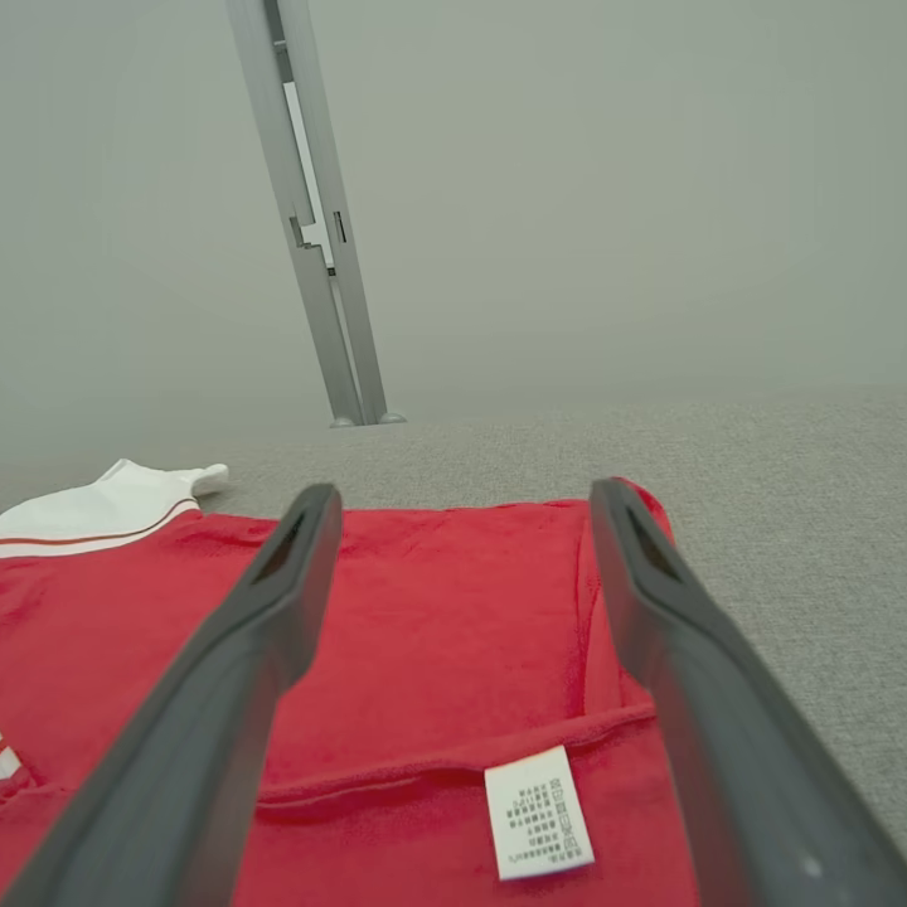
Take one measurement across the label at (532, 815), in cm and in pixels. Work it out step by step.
True size ≈ 2.6 cm
Endpoints: (491, 827), (579, 803)
Size in the image = √((579 - 491)² + (827 - 803)²) = 91 px
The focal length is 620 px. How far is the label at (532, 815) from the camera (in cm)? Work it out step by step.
Distance = focal length · true size / size in the image = 620 · 2.6 / 91 = 17.7 cm
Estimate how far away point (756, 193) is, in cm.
68.8
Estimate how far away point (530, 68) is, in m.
0.65
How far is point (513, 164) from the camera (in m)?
0.69
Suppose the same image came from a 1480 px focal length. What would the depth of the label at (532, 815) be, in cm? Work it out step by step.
Distance = focal length · true size / size in the image = 1480 · 2.6 / 91 = 42.3 cm
